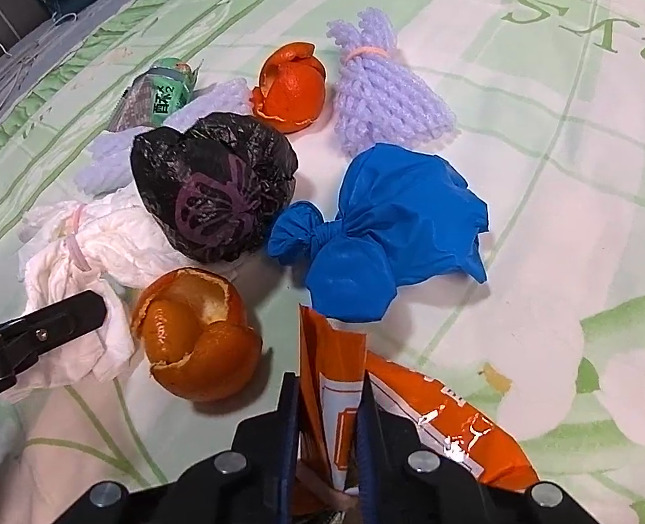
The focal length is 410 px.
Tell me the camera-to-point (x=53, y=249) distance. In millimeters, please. around 164 mm
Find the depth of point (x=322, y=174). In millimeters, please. around 219 mm
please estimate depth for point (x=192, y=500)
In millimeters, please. around 64 mm
